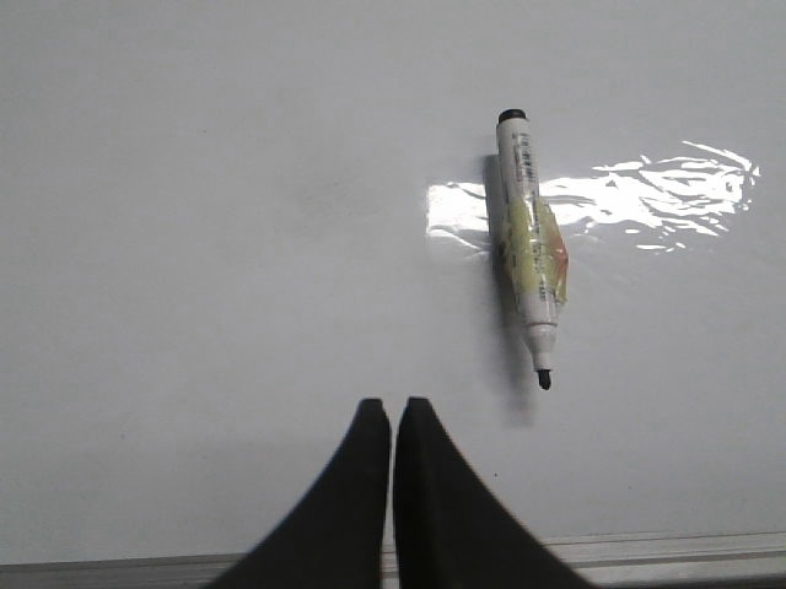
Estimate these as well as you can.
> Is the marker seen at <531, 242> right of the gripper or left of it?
Right
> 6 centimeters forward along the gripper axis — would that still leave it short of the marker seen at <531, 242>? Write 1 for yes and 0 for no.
1
